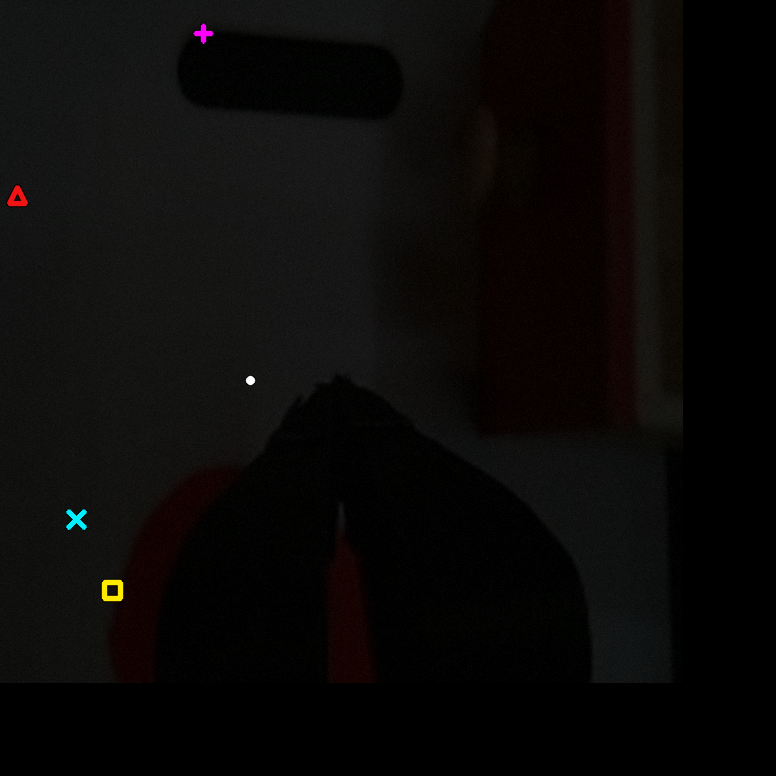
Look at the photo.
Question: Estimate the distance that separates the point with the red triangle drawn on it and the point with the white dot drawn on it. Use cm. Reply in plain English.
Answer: A string stretched from the point with the red triangle drawn on it to the point with the white dot drawn on it would measure 9.5 cm.

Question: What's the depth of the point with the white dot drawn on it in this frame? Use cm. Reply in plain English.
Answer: Seen from the camera, the point with the white dot drawn on it lies at a depth of 21.2 cm.

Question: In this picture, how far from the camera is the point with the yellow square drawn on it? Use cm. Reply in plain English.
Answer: The point with the yellow square drawn on it lies at roughly 19.8 cm from the camera.

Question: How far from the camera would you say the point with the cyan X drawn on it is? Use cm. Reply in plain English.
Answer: Along the camera's viewing axis, the point with the cyan X drawn on it is 20.0 cm out.

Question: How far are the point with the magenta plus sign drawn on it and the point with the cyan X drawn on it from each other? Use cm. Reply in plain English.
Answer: The estimated distance from the point with the cyan X drawn on it to the point with the magenta plus sign drawn on it is 13.6 cm.

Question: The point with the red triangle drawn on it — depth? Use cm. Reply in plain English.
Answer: The point with the red triangle drawn on it sits 20.9 cm from the camera.

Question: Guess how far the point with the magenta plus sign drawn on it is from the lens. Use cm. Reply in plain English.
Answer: In camera coordinates, the point with the magenta plus sign drawn on it has a depth of 22.5 cm.

